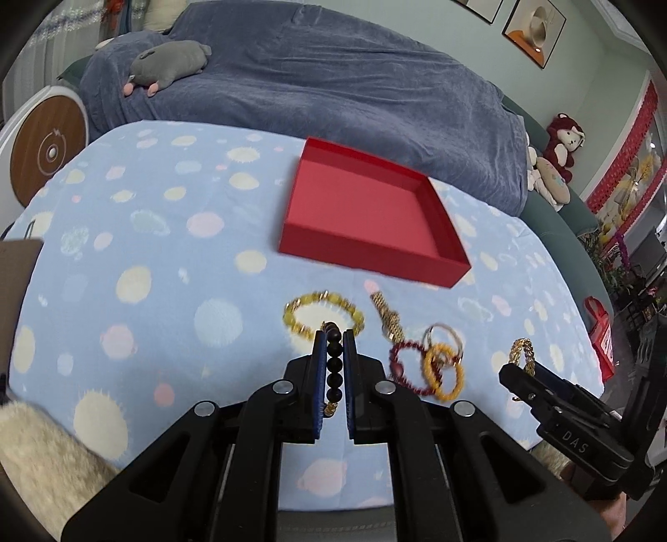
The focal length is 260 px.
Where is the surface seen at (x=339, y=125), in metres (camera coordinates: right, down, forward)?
(0.020, -0.533, 0.834)

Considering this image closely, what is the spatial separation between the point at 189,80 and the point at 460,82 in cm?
149.3

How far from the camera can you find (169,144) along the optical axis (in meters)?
0.37

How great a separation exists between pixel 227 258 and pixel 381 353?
189 millimetres

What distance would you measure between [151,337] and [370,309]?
0.734 ft

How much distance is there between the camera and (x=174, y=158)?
1.131 feet

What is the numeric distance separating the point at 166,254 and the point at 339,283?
0.20m

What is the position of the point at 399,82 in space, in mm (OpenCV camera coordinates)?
(334, -968, 1024)

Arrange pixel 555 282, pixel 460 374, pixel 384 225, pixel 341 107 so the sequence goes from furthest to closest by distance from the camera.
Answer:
pixel 341 107, pixel 555 282, pixel 384 225, pixel 460 374

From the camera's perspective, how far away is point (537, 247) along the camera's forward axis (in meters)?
0.59

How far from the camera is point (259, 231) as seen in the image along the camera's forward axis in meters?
0.30

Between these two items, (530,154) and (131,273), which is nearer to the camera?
(131,273)

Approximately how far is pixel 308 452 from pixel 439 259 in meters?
0.25

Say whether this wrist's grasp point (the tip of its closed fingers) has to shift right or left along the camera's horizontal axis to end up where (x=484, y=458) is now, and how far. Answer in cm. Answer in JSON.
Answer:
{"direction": "right", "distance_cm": 3.6}

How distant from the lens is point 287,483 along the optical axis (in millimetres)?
145

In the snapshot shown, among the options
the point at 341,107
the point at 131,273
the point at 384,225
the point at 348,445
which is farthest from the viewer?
the point at 341,107

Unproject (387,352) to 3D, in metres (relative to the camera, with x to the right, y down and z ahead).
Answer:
(0.055, 0.082, 0.248)

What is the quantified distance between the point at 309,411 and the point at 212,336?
168 mm

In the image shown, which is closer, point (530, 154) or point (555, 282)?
point (555, 282)

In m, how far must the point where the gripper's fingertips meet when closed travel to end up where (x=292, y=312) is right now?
0.12

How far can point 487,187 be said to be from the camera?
1028mm

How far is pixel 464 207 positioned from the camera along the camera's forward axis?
539mm

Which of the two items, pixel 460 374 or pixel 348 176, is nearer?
pixel 460 374

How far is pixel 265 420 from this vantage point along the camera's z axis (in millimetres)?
58

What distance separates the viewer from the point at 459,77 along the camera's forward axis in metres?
1.11

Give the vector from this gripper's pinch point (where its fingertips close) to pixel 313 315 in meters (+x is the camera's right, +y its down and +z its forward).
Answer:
(-0.020, 0.009, 0.119)

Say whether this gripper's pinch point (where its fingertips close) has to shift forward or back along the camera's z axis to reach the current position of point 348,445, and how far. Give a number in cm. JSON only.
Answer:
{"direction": "forward", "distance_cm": 4.8}
